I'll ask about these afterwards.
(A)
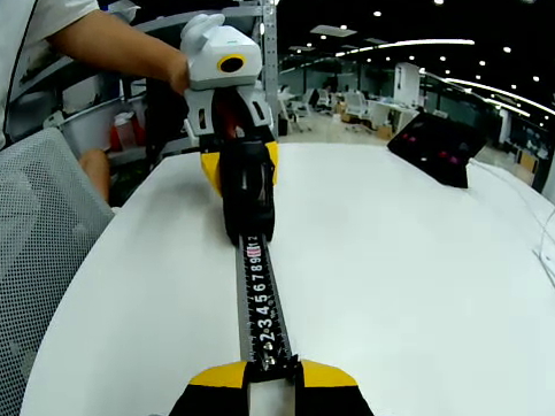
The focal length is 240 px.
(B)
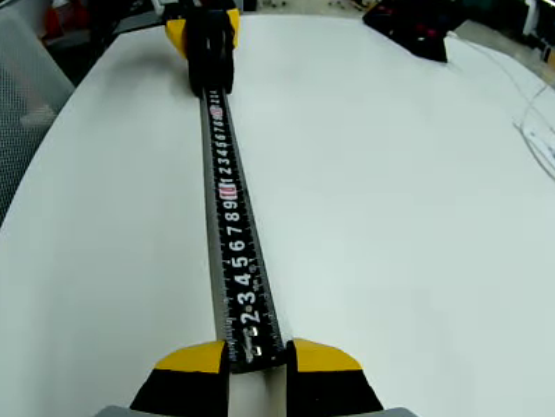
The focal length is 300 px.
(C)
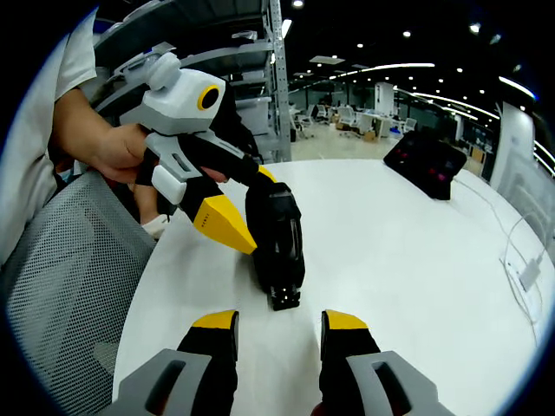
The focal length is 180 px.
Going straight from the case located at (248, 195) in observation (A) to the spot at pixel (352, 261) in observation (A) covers 4.1 in.
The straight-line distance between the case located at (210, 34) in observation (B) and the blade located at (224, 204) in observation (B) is 7.1 in.
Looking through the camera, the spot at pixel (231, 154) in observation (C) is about 7.4 in away.
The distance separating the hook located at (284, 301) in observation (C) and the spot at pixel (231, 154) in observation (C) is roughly 6.3 in.
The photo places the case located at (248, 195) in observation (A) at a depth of 7.8 in.
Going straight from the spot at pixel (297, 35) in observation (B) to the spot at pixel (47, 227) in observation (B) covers 17.1 in.
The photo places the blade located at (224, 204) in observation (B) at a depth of 6.8 in.
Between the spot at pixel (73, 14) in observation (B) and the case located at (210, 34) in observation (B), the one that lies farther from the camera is the spot at pixel (73, 14) in observation (B).
